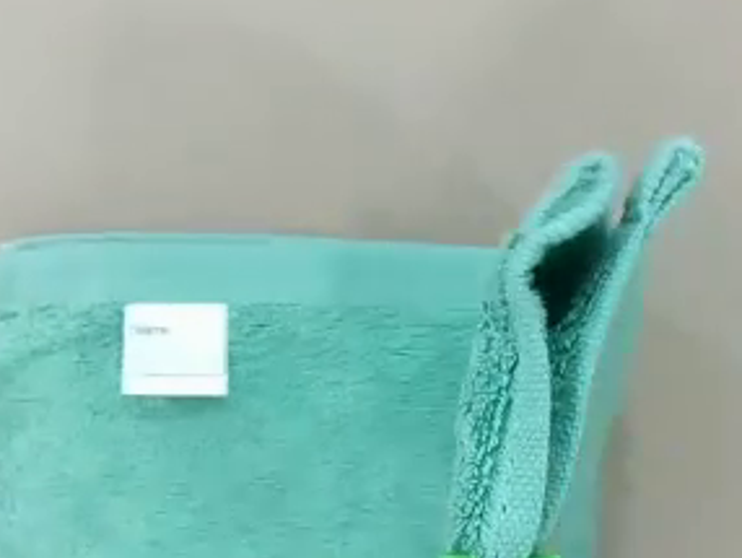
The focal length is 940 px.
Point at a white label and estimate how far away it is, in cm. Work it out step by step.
Pixel: (175, 346)
Edges: (175, 304), (175, 395)
Apparent size = 395 − 304 = 91 px
True size ≈ 2.9 cm
Depth = focal length × true size ÷ apparent size = 940 × 2.9 ÷ 91 = 30.0 cm
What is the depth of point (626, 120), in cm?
30.9
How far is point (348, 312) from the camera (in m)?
0.296
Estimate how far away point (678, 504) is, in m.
0.307
